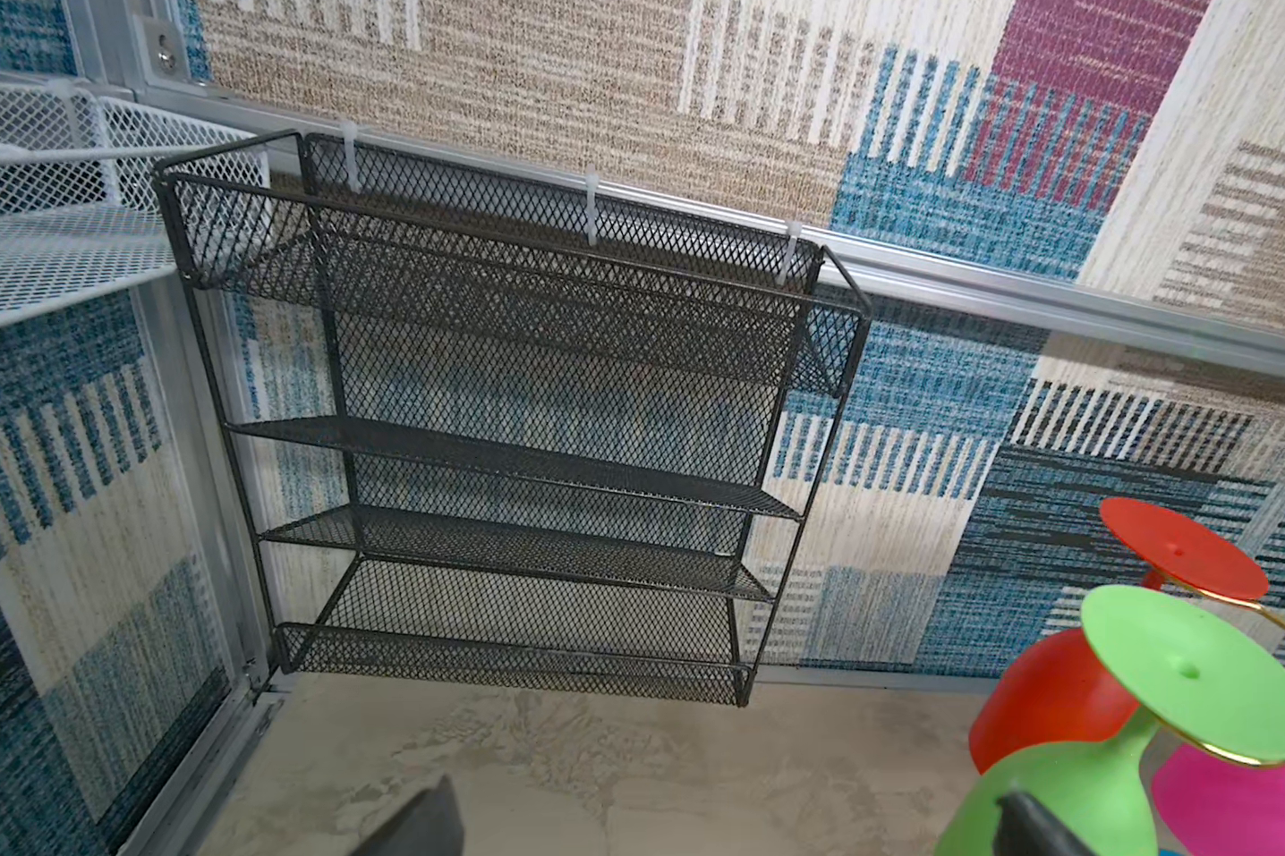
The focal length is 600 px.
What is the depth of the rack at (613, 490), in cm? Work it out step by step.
True size ≈ 47.3 cm
Edge pixels: (212, 395), (833, 442)
Apparent size = √((833 − 212)² + (442 − 395)²) = 623 px
Distance from the camera = focal length × true size / apparent size = 600 × 47.3 / 623 = 45.6 cm
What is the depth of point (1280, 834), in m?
0.320
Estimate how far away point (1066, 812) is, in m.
0.249
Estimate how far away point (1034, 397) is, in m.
0.539
